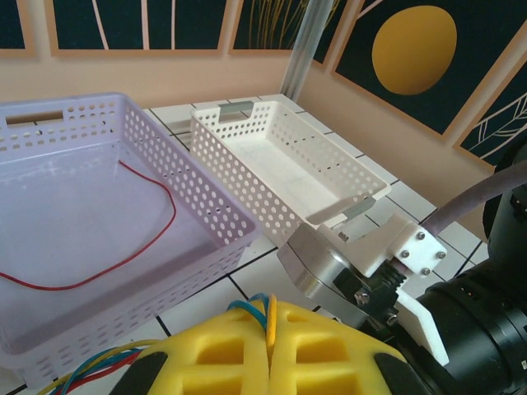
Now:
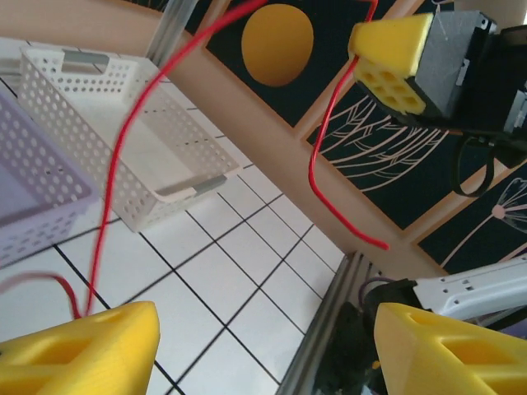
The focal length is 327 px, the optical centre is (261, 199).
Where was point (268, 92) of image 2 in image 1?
[406, 102]
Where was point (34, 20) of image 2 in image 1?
[195, 86]
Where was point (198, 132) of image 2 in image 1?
[340, 155]
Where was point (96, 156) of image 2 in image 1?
[253, 192]
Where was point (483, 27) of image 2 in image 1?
out of view
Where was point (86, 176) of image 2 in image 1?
[248, 212]
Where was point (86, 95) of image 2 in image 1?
[237, 138]
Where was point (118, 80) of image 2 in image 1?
[262, 120]
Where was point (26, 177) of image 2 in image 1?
[203, 217]
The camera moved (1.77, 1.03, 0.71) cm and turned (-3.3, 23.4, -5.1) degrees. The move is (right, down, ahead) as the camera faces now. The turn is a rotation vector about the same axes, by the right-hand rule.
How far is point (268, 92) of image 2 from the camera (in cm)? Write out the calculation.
Same point in image 1: (406, 102)
Lens distortion: small
Corrected for the turn = (406, 102) rotated by (3.3, -23.4, 5.1) degrees = (273, 98)
Shift in y = 98 - 92 = 6 px, too small to triangulate
Estimated depth ~ 78.6 cm
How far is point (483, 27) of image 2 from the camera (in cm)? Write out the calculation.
Same point in image 1: out of view, so can't triangulate
Estimated depth ~ 18.9 cm
